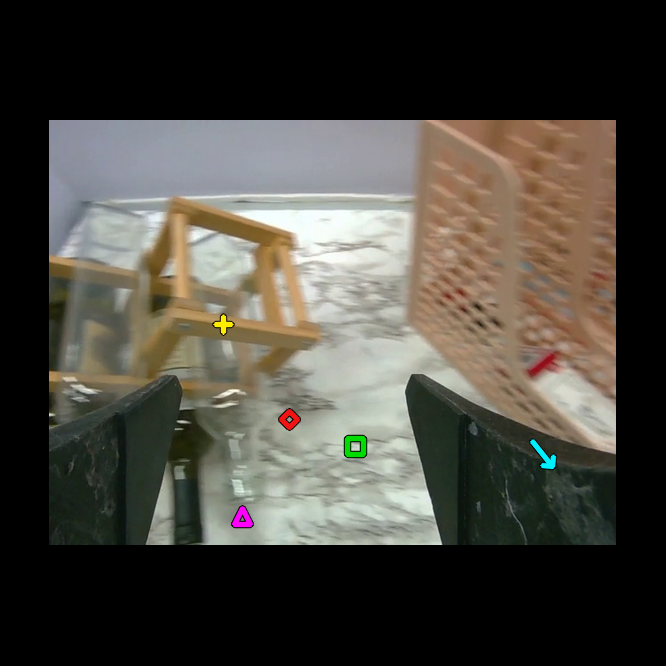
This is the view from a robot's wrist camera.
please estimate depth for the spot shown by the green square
0.434 m
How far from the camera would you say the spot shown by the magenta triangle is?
0.412 m
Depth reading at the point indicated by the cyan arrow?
0.064 m
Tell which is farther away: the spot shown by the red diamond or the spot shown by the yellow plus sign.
the spot shown by the red diamond
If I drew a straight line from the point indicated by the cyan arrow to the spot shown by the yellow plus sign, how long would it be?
0.240 m
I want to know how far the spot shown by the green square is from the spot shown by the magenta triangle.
0.145 m
